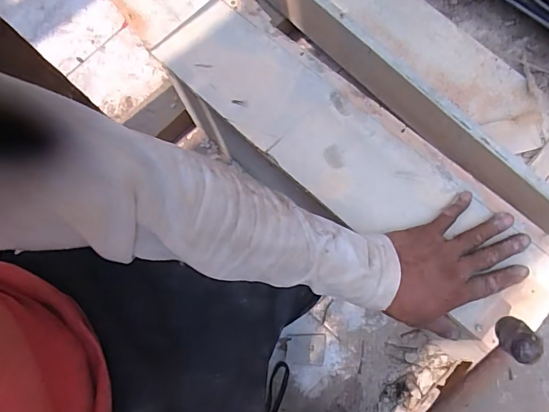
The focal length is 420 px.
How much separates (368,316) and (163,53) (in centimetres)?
48.5

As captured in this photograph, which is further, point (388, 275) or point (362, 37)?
point (362, 37)

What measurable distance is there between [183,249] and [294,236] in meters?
0.093

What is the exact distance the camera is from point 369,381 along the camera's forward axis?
2.099 feet

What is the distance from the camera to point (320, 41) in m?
0.699

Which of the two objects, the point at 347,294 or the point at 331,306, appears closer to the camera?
the point at 347,294

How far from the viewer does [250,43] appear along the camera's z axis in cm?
56.7

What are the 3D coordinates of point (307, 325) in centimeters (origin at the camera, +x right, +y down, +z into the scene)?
(5.6, 18.4, 67.2)

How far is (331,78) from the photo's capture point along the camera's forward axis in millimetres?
534

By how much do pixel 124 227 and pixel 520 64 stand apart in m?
0.715

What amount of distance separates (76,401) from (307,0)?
1.866 feet

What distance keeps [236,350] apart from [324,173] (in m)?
0.221

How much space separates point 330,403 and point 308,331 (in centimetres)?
10.6

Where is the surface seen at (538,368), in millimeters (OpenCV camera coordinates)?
(359, 220, 550)

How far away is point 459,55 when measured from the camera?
0.672 m

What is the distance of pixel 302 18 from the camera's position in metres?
0.669

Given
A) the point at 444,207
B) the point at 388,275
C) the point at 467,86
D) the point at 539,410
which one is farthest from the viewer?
the point at 467,86

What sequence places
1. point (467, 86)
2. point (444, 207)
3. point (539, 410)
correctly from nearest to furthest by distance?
point (444, 207) < point (539, 410) < point (467, 86)

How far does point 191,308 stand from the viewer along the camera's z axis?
0.472 metres

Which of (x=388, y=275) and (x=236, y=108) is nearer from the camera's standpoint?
(x=388, y=275)

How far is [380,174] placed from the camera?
49.0 centimetres

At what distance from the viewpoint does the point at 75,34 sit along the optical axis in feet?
2.862

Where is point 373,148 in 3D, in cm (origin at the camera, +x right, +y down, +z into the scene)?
(12.1, -6.9, 49.3)
